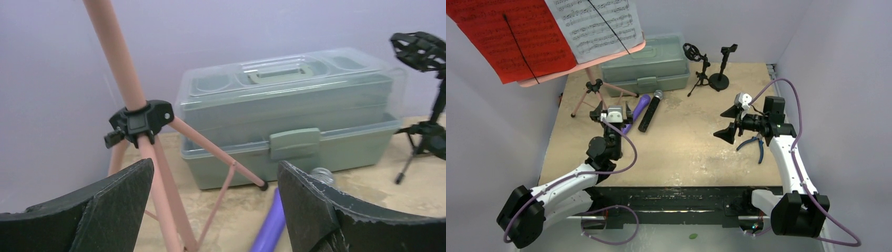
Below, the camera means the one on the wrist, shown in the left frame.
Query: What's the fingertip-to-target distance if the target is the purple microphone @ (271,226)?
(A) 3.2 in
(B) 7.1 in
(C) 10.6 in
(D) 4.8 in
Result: C
